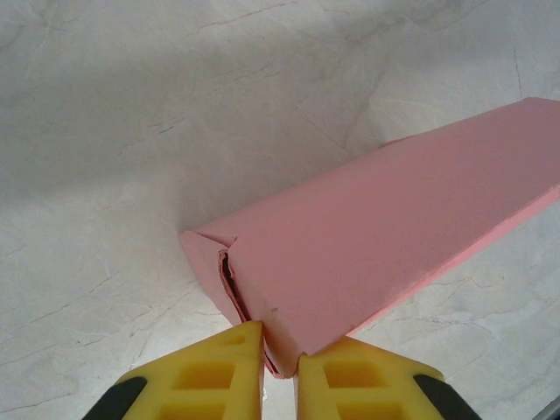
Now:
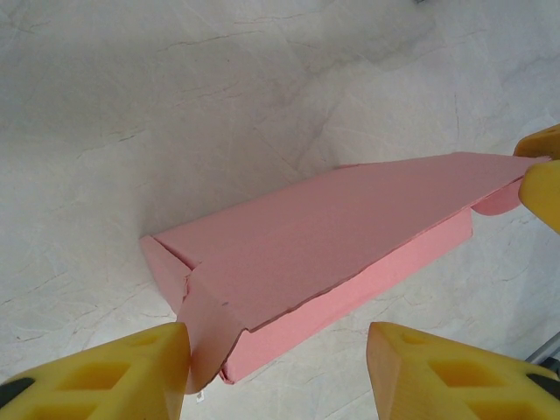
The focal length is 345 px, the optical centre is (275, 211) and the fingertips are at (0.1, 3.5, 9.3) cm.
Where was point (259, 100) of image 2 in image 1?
[299, 77]
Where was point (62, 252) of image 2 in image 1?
[112, 253]
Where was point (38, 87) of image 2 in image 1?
[75, 86]
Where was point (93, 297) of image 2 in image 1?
[146, 297]
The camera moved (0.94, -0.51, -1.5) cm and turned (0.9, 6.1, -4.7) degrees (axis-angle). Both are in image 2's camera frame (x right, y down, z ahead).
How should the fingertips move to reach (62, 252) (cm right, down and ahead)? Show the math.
Same point in image 1: (112, 253)
Lens distortion: small
Corrected for the turn = (112, 253) rotated by (-0.9, -6.1, 4.7) degrees = (61, 245)
Disparity in y = 245 - 252 = -7 px, too small to triangulate
Depth by eye ≈ 18.1 cm
Right of the camera = (x - centre x) · depth / focal length = (62 - 275) · 18.1 / 345 = -11.2 cm
Down from the camera = (y - centre y) · depth / focal length = (252 - 211) · 18.1 / 345 = 2.2 cm
Offset = (right, down, depth) - fingertips = (-11.2, 2.2, 18.1) - (0.1, 3.5, 9.3) = (-11.3, -1.3, 8.8) cm
Would closing now pinch that exact spot? no
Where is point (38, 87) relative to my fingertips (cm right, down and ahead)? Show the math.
Same point in image 1: (75, 86)
Lens distortion: small
Corrected for the turn = (75, 86) rotated by (-0.9, -6.1, 4.7) degrees = (36, 65)
Disparity in y = 65 - 87 = -22 px
Pixels from centre = 65 - 211 = -146 px
Depth = (focal length · move down - pixels from centre · move ahead) / disparity = (345 · (-0.51) - (-146) · (-1.5)) / (-22) = (-175.95 - 219) / (-22) = -394.95 / (-22) = 18.0 cm
Right of the camera = (x - centre x) · depth / focal length = (38 - 275) · 18.0 / 345 = -12.4 cm
Down from the camera = (y - centre y) · depth / focal length = (87 - 211) · 18.0 / 345 = -6.5 cm
Offset = (right, down, depth) - fingertips = (-12.4, -6.5, 18.0) - (0.1, 3.5, 9.3) = (-12.5, -10.0, 8.7) cm
Would closing now pinch that exact spot? no
